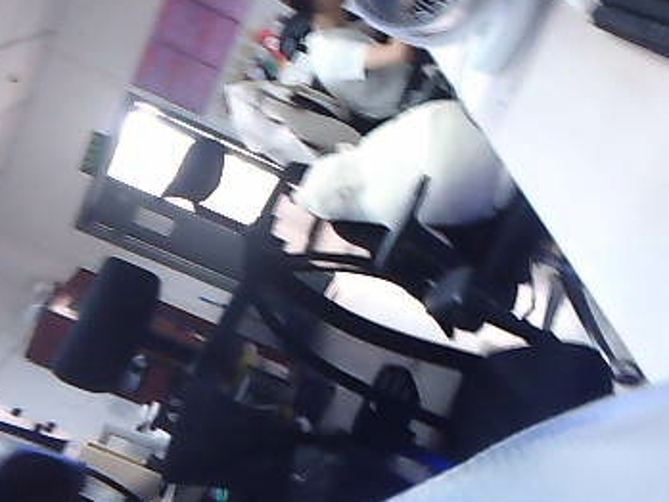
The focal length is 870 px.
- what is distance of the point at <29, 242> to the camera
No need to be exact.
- 5.8m
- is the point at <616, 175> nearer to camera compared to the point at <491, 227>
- Yes
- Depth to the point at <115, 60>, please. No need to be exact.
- 5.6m
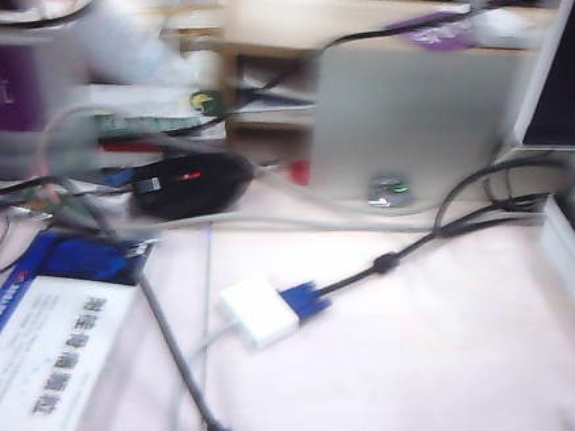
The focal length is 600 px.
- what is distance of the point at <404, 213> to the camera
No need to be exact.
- 0.6m
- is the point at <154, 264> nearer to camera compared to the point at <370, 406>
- No
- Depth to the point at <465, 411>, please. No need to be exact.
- 0.4m
